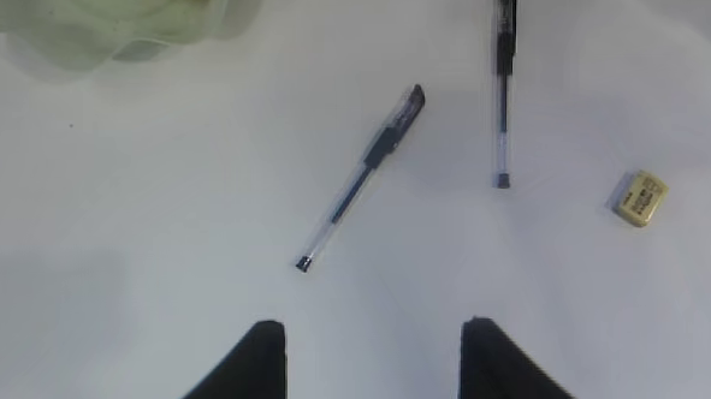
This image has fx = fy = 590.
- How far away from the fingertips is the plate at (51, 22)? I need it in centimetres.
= 39.0
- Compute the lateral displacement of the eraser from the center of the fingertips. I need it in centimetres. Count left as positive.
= -17.9
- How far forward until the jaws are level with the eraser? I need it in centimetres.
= 27.2
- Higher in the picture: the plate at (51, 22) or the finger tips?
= the plate at (51, 22)
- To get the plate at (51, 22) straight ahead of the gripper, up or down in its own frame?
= up
